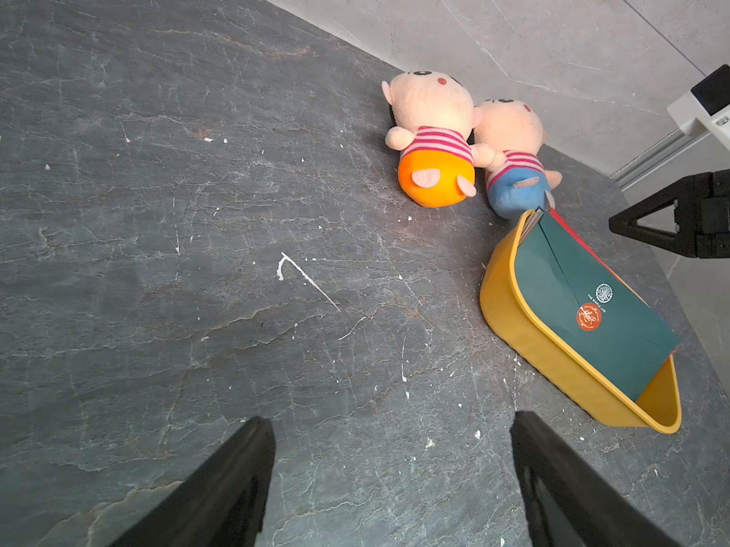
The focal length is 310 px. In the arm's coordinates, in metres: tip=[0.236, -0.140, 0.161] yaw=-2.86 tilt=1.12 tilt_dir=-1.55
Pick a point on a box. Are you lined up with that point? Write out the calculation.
Box: pixel (524, 331)
Going straight down, the gripper lands at: (291, 459)
Gap right in the picture ≈ 0.202 m
Gap up in the picture ≈ 0.103 m
Picture right, in the arm's axes = (cos(yaw), sin(yaw)) = (cos(-2.86), sin(-2.86)) = (-0.961, -0.278)
Picture up, in the arm's axes = (-sin(yaw), cos(yaw)) = (0.278, -0.961)
Move = gap right × picture right + gap up × picture up = 0.202 × (-0.961, -0.278) + 0.103 × (0.278, -0.961) = (-0.165, -0.155) m
New position = tip + move = (0.236, -0.140) + (-0.165, -0.155) = (0.071, -0.295) m
Distance to move = √((-0.165)² + (-0.155)²) = 0.226 m
Lined up (within 0.02 m)? 0.226 ≥ 0.02, so no
